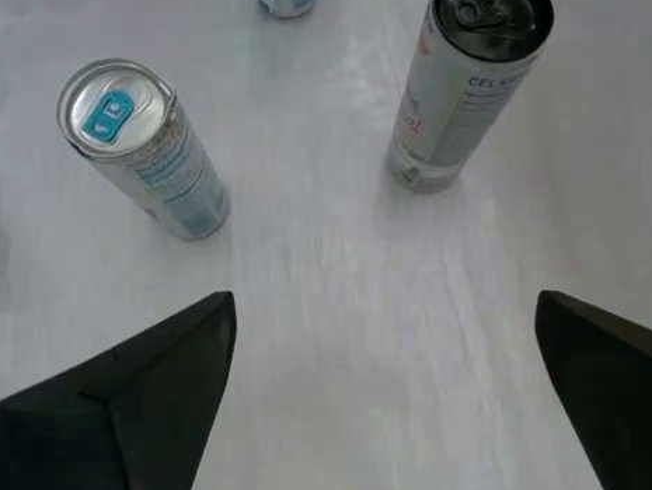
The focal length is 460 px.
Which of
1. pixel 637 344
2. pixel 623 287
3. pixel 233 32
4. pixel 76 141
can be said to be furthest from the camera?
pixel 233 32

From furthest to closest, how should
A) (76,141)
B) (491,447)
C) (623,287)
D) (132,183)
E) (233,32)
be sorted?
(233,32), (623,287), (491,447), (132,183), (76,141)

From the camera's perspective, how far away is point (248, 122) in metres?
0.360

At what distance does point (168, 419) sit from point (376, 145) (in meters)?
0.306

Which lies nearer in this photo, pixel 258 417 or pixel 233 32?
pixel 258 417

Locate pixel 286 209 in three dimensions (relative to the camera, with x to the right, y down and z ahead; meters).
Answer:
(-0.029, -0.026, 0.342)

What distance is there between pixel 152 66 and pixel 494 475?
1.307ft

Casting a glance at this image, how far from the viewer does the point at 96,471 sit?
0.058 metres

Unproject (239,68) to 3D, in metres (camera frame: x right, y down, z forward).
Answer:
(-0.070, -0.144, 0.373)

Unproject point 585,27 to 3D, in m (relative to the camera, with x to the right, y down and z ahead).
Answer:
(0.225, -0.188, 0.380)

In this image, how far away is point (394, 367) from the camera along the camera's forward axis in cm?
31.2

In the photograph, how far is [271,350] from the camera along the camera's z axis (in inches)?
12.46

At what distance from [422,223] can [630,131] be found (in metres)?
0.191

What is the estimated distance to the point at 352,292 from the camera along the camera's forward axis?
1.068 ft

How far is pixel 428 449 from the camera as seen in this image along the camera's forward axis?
11.74 inches

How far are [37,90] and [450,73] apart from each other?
0.333 meters

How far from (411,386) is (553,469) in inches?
4.21

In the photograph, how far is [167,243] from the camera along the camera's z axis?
337 millimetres

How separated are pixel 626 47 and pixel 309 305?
1.136ft

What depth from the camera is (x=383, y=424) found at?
30.3 cm

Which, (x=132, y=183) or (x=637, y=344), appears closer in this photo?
(x=637, y=344)

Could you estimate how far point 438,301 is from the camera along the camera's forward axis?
0.323 meters

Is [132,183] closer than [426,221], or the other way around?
[132,183]
